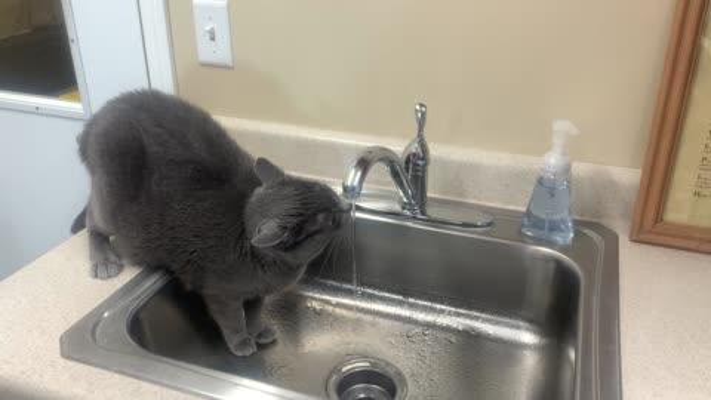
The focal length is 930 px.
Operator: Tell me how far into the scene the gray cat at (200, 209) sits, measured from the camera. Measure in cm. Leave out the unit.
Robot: 124.7
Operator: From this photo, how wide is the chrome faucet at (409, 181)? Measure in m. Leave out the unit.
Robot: 0.209
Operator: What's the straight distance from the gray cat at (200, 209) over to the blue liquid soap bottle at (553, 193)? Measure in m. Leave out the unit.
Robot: 0.485
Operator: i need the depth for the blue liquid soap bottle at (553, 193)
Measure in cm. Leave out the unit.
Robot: 128.8
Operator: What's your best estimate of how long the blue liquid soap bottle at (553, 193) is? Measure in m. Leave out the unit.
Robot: 0.170
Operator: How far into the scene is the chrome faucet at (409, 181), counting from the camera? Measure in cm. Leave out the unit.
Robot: 133.4
